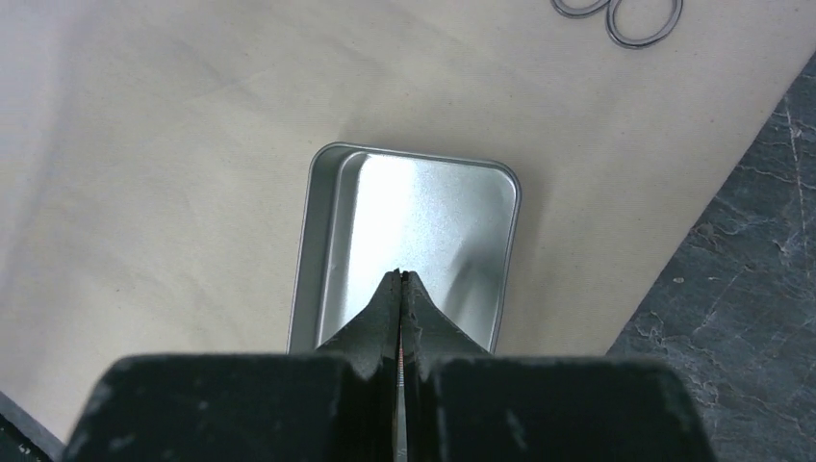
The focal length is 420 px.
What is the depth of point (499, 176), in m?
0.182
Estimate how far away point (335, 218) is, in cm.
20.2
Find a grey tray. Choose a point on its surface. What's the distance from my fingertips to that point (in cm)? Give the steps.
Where the fingertips would meet: pixel (401, 279), depth ≈ 15.0 cm
Grey tray: pixel (412, 212), depth ≈ 19.3 cm
Ahead = object depth − fingertip depth = 19.3 − 15.0 = 4.3 cm
Right of the fingertips ≈ 0.5 cm
Down from the fingertips ≈ -2.6 cm
Total distance = √(ahead² + right² + down²) = √(4.3² + 0.5² + (-2.6)²) = 5.0 cm
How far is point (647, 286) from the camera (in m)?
0.168
